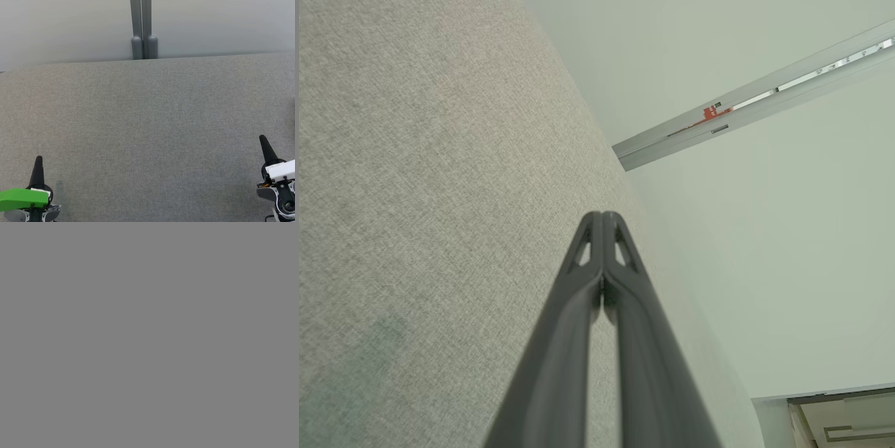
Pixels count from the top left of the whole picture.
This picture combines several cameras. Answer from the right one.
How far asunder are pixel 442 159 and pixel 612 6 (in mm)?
577

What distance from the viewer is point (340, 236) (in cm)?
13.5

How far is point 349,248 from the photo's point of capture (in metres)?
0.137

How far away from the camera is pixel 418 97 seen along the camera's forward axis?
185mm

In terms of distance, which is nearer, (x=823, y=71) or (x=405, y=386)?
(x=405, y=386)

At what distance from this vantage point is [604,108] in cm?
72.4

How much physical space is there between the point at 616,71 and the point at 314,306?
670 mm

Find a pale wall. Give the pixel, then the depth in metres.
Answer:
(806,243), 0.806 metres

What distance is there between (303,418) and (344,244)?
0.208 feet

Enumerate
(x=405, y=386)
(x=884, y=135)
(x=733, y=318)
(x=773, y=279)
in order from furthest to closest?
(x=733, y=318), (x=773, y=279), (x=884, y=135), (x=405, y=386)

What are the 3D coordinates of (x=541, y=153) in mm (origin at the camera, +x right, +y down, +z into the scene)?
(-45, -58, 275)

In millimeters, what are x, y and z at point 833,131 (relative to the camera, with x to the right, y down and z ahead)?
(473, -183, 658)

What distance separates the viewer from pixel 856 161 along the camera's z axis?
26.76 inches

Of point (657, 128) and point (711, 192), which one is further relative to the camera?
point (711, 192)

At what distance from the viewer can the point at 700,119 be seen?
0.701 m

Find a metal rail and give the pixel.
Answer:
[812,70]

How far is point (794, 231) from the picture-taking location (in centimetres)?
79.6

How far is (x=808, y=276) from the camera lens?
2.799 feet

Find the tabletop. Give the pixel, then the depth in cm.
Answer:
(322, 173), 13.4 cm

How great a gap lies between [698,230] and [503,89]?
0.685 meters
